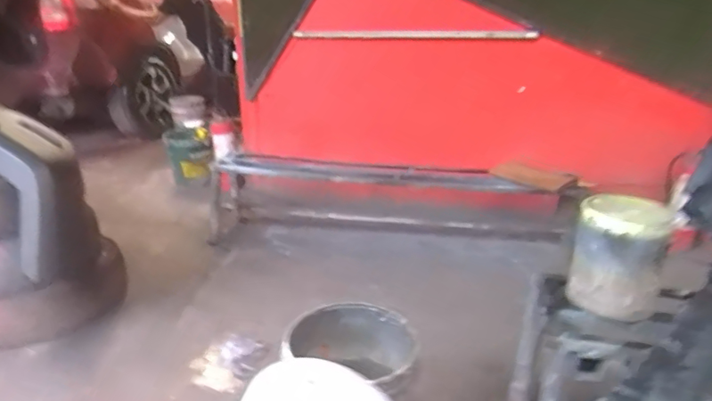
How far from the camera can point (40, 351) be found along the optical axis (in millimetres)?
1587

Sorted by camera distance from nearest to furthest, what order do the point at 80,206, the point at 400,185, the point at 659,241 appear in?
1. the point at 659,241
2. the point at 80,206
3. the point at 400,185

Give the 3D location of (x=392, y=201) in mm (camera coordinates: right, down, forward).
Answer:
(161, 6, 2256)

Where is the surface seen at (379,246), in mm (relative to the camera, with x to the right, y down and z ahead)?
(108, 214, 2386)

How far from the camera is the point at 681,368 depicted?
0.865 meters

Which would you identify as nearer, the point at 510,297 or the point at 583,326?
the point at 583,326

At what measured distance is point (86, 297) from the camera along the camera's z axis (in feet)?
5.714

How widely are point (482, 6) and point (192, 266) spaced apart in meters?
1.717

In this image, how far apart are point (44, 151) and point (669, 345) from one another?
1.771 meters

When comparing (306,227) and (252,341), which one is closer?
(252,341)

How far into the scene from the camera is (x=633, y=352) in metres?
0.893

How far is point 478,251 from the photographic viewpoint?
7.546 feet

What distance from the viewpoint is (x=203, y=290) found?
1991 mm

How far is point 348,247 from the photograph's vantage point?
238.7 centimetres

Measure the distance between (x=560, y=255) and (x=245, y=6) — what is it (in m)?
1.920

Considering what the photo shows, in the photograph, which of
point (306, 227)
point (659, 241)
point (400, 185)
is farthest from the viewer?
point (306, 227)

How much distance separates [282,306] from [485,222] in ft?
3.117

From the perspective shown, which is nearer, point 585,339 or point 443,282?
point 585,339

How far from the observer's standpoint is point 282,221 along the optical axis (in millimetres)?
2436

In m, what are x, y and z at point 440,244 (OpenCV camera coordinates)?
(0.384, 0.201, 2.330)

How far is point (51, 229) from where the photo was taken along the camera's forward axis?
65.15 inches

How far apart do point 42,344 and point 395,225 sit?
55.56 inches

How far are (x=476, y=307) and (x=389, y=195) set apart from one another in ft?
1.954
